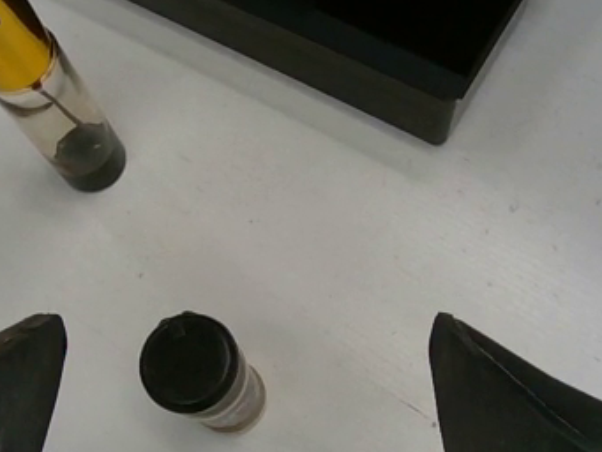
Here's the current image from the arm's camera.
- What is the distance that the fingertips are from the slim dark spice jar? In cm, please. Round it.
= 13
